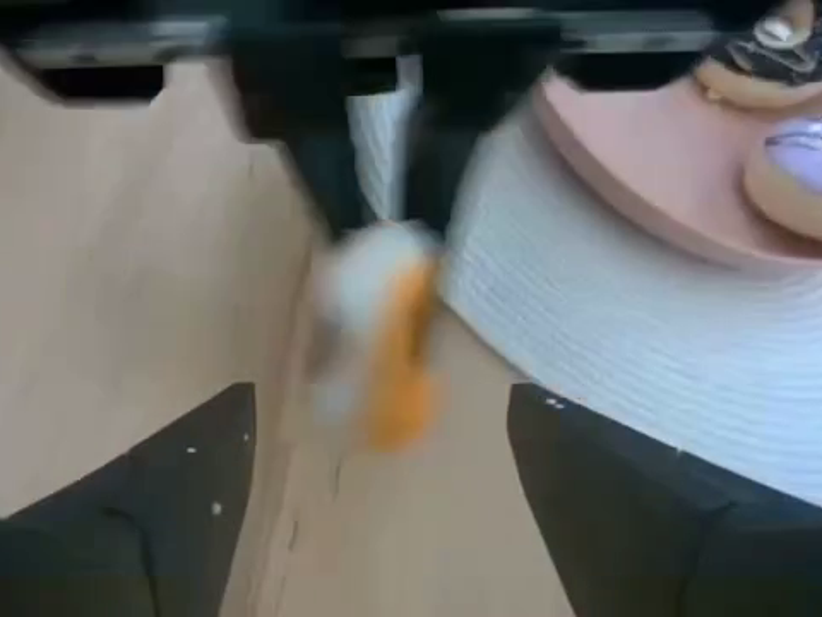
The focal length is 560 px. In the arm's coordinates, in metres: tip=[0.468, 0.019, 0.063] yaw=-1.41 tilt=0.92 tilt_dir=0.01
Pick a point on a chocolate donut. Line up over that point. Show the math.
Chocolate donut: pixel (773, 65)
Going straight down, the gripper lands at: (325, 495)
Offset right in the picture ≈ 0.220 m
Offset up in the picture ≈ 0.212 m
Picture right, in the arm's axes = (cos(yaw), sin(yaw)) = (cos(-1.41), sin(-1.41)) = (0.160, -0.987)
Picture up, in the arm's axes = (-sin(yaw), cos(yaw)) = (0.987, 0.160)
Move = offset right × picture right + offset up × picture up = 0.220 × (0.160, -0.987) + 0.212 × (0.987, 0.160) = (0.244, -0.183) m
Target = tip + move = (0.468, 0.019) + (0.244, -0.183) = (0.712, -0.164) m
Length of the move = √(0.244² + (-0.183)²) = 0.305 m
Lined up already (within 0.02 m)? 0.305 ≥ 0.02, so no
